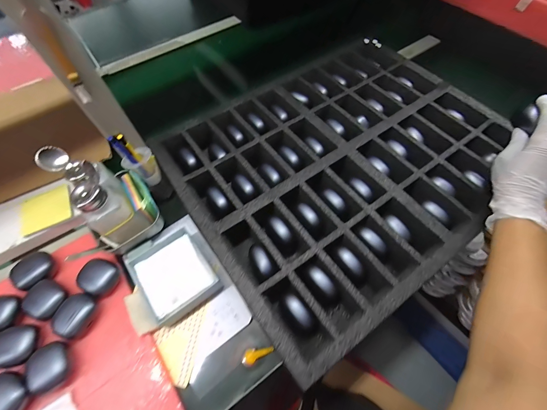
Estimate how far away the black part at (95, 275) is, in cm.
39.9
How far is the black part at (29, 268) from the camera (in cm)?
40.3
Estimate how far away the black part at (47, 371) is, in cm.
34.3
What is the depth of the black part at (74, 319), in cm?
37.1
